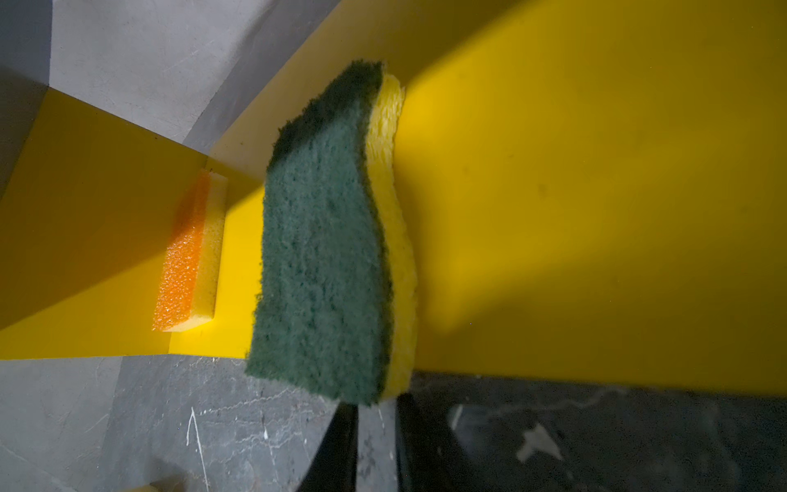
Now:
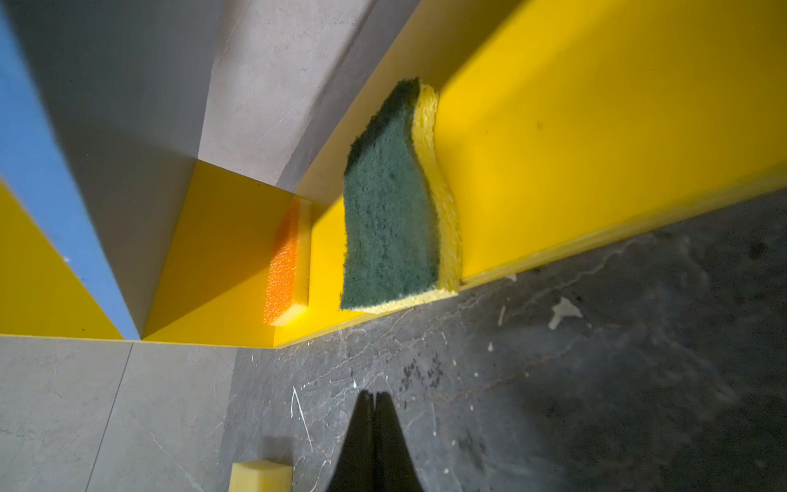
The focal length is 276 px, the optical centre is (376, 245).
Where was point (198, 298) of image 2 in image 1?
[48, 295]
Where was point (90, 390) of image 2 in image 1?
out of view
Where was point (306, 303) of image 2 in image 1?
[211, 314]
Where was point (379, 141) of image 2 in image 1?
[318, 141]
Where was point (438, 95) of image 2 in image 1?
[404, 91]
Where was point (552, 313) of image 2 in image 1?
[523, 439]
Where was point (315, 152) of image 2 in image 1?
[238, 108]
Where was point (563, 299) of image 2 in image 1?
[539, 426]
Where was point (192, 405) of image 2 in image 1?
[63, 398]
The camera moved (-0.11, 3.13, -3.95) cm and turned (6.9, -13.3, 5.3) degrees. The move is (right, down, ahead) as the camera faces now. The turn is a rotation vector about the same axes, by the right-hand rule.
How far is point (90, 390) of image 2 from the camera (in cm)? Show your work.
Match in image 1: out of view, so can't triangulate
Depth by eye: about 48.9 cm
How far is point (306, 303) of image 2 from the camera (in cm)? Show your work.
Match in image 1: (211, 314)
Lens distortion: small
With the camera's turn undone = (211, 314) rotated by (-6.9, 13.3, -5.3) degrees = (292, 353)
Shift in y = 353 - 303 = 50 px
Pixels from centre = 353 - 245 = 108 px
Depth = (focal length * move down - pixels from centre * move ahead) / shift = (276 * 3.13 - 108 * (-3.95)) / 50 = (863.88 - (-426.6)) / 50 = 1290.48 / 50 = 25.8 cm
